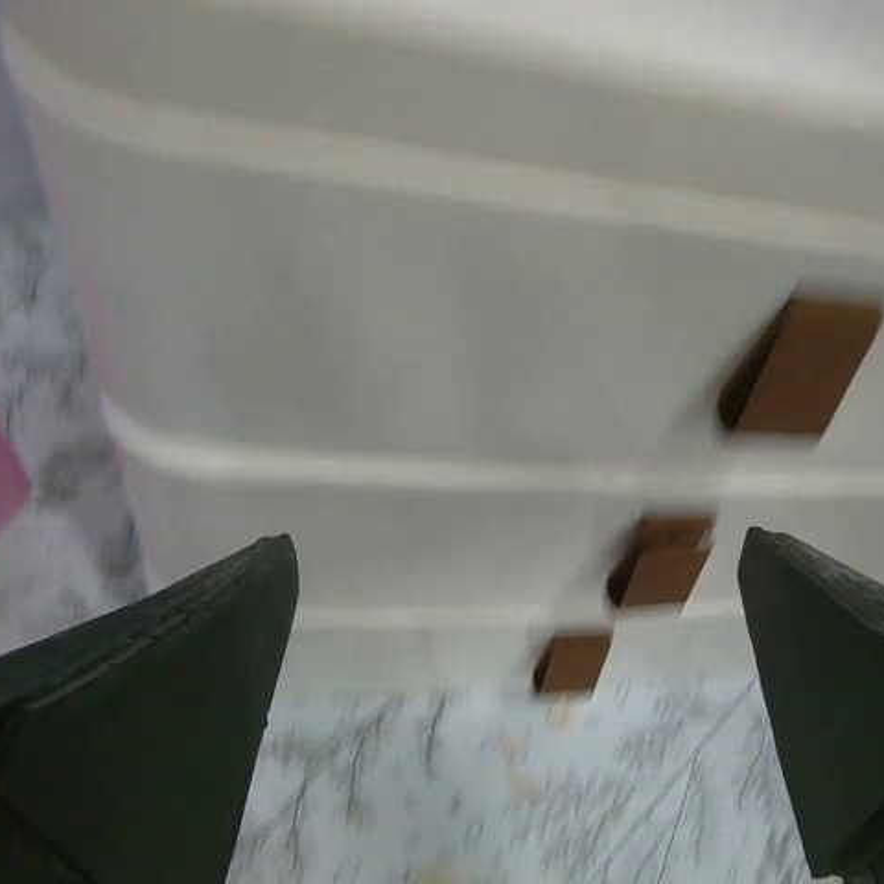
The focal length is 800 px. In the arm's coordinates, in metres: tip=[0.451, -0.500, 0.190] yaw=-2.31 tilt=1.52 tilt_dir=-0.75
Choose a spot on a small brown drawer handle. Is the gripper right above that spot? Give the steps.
Small brown drawer handle: at (781, 395)
Spot straight below the gripper: (390, 784)
Gap right in the image ≈ 0.044 m
Gap up in the image ≈ 0.026 m
Image right, in the arm's axes = (cos(yaw), sin(yaw)) = (cos(-2.31), sin(-2.31)) = (-0.674, -0.739)
Image up, in the arm's axes = (-sin(yaw), cos(yaw)) = (0.739, -0.674)
Move = gap right × image right + gap up × image up = 0.044 × (-0.674, -0.739) + 0.026 × (0.739, -0.674) = (-0.010, -0.050) m
Target = tip + move = (0.451, -0.500) + (-0.010, -0.050) = (0.441, -0.550) m
Distance to move = √((-0.010)² + (-0.050)²) = 0.051 m
Lined up (within 0.02 m)? 0.051 ≥ 0.02, so no
